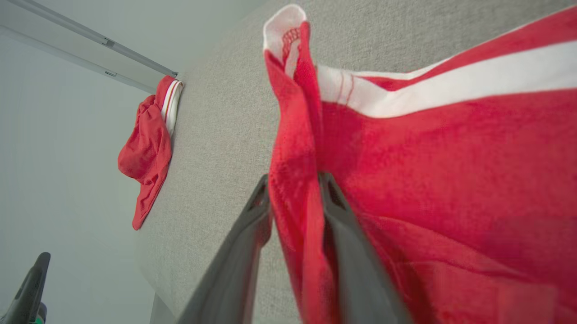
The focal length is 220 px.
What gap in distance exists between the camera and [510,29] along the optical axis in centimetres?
10.7

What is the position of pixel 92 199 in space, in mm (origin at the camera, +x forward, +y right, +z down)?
(782, -706, 138)

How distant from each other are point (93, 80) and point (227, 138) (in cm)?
90.1

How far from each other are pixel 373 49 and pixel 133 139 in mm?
399

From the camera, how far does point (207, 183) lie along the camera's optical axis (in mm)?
275

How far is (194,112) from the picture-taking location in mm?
357

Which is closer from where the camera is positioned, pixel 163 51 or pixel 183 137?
pixel 183 137

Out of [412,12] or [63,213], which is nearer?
[412,12]

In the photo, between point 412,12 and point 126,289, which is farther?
point 126,289

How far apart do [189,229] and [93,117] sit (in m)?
0.83

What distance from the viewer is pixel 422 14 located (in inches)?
5.59

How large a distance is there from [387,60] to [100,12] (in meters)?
0.98

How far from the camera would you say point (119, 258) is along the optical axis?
816 millimetres

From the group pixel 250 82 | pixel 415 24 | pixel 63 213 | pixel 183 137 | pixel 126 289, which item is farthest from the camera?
pixel 126 289

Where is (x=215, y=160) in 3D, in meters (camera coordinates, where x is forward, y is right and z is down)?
(0.272, -0.088, -0.001)

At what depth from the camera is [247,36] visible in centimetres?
30.8

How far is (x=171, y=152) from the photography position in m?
0.38

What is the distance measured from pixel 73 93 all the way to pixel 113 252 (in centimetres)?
59.6

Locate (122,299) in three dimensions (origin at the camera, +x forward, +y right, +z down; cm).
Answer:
(81.0, -62.3, 52.1)

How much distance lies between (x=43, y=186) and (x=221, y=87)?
834 mm

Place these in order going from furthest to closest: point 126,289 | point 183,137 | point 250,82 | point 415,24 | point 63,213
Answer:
point 126,289 > point 63,213 > point 183,137 > point 250,82 > point 415,24

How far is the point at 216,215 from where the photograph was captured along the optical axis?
0.25 metres

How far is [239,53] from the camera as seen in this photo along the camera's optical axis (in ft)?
1.01
